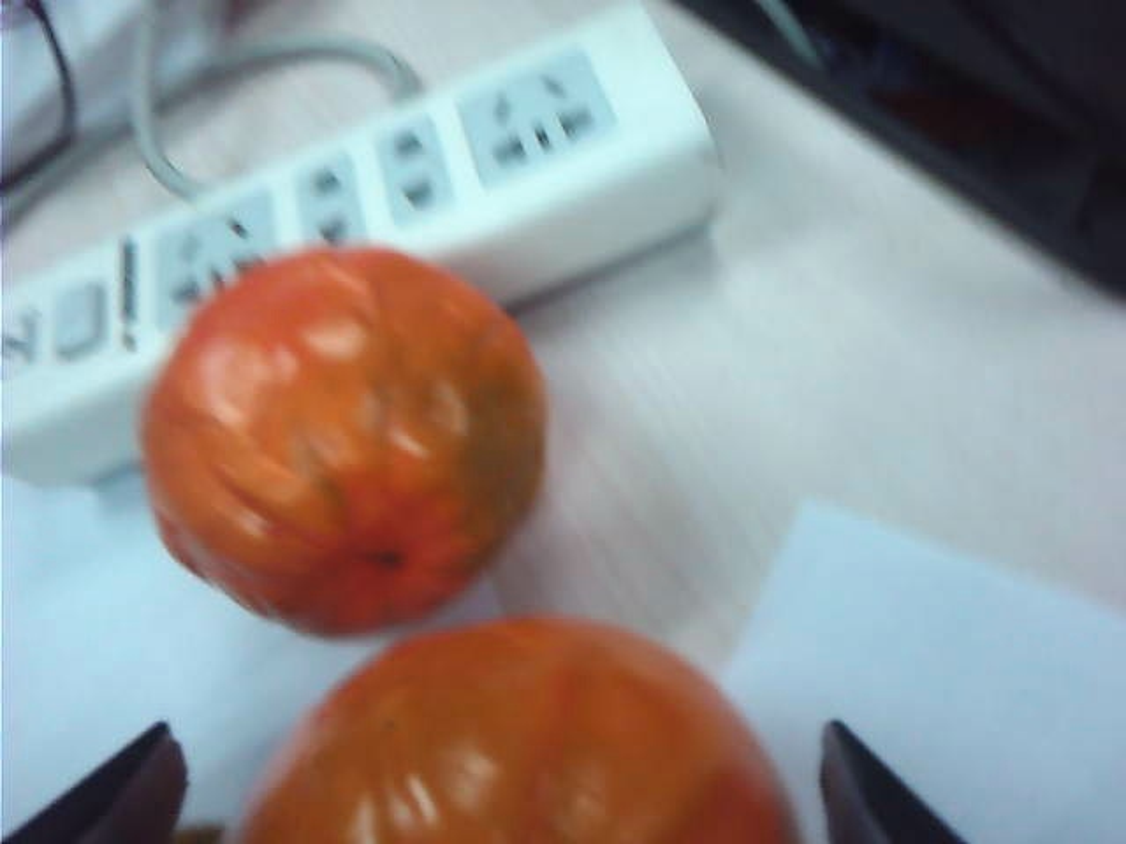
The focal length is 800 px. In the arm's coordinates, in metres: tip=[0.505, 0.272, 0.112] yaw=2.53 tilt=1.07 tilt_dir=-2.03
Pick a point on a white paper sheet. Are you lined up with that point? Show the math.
White paper sheet: pixel (979, 676)
Where the gripper would land if lowered straight down: (498, 730)
Offset right in the picture ≈ 0.066 m
Offset up in the picture ≈ 0.017 m
Picture right, in the arm's axes = (cos(yaw), sin(yaw)) = (cos(2.53), sin(2.53)) = (-0.819, 0.574)
Picture up, in the arm's axes = (-sin(yaw), cos(yaw)) = (-0.574, -0.819)
Move = offset right × picture right + offset up × picture up = 0.066 × (-0.819, 0.574) + 0.017 × (-0.574, -0.819) = (-0.064, 0.024) m
Goal = tip + move = (0.505, 0.272) + (-0.064, 0.024) = (0.441, 0.296) m
Length of the move = √((-0.064)² + 0.024²) = 0.068 m
Lined up (within 0.02 m)? 0.068 ≥ 0.02, so no
